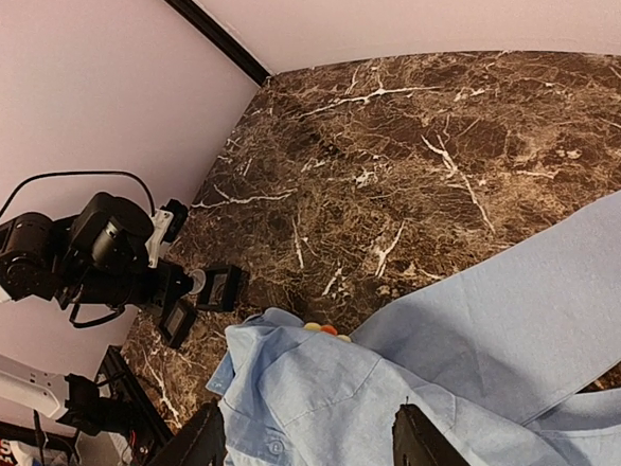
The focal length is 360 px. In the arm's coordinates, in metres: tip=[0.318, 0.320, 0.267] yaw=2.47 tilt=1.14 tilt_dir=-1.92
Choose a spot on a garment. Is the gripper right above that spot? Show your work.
Garment: at (480, 347)
Going straight down, the gripper lands at: (453, 430)
Offset right in the image ≈ 0.019 m
Offset up in the image ≈ 0.073 m
Image right, in the arm's axes = (cos(yaw), sin(yaw)) = (cos(2.47), sin(2.47)) = (-0.783, 0.622)
Image up, in the arm's axes = (-sin(yaw), cos(yaw)) = (-0.622, -0.783)
Move = offset right * image right + offset up * image up = 0.019 * (-0.783, 0.622) + 0.073 * (-0.622, -0.783) = (-0.060, -0.045) m
Target = tip + move = (0.318, 0.320) + (-0.060, -0.045) = (0.258, 0.275) m
Length of the move = sqrt((-0.060)^2 + (-0.045)^2) = 0.075 m
Lined up (within 0.02 m)? 0.075 >= 0.02, so no
